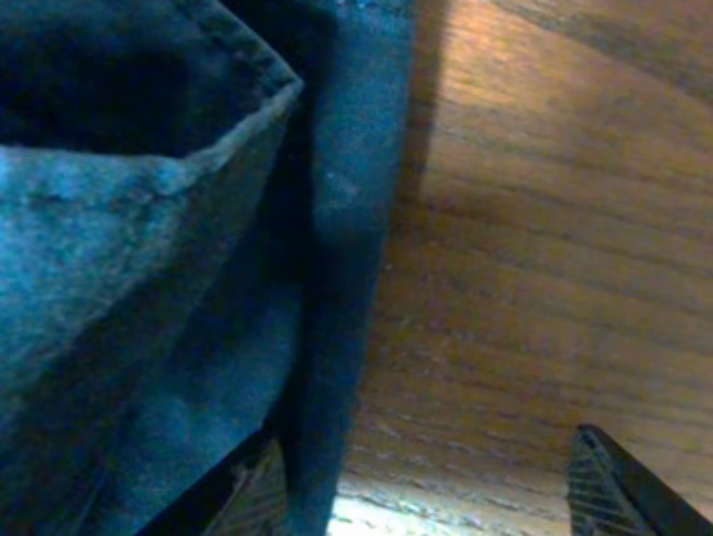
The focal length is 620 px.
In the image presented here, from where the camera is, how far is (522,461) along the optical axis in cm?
9.6

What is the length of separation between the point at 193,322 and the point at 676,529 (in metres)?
0.067

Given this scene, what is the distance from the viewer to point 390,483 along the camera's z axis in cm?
9.8

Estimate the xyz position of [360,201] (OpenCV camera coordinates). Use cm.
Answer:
(0.1, -0.9, 8.8)

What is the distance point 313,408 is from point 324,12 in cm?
5.7

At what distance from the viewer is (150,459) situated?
9.6cm

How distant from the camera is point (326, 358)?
3.65 inches

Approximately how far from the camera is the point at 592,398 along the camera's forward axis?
0.093m

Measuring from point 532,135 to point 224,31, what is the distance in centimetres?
4.6

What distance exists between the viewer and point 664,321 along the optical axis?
9.0 centimetres

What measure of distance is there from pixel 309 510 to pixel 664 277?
0.215 feet

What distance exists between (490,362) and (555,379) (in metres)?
0.010

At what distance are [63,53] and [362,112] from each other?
0.041 metres

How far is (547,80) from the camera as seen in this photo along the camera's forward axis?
0.087 m

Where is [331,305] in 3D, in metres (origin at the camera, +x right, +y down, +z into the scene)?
(-0.003, 0.005, 0.091)

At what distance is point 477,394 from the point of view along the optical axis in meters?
0.095

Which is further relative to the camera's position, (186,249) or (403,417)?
(403,417)

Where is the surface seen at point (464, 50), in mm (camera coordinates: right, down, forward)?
(16, -32, 88)

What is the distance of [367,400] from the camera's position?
9.6cm
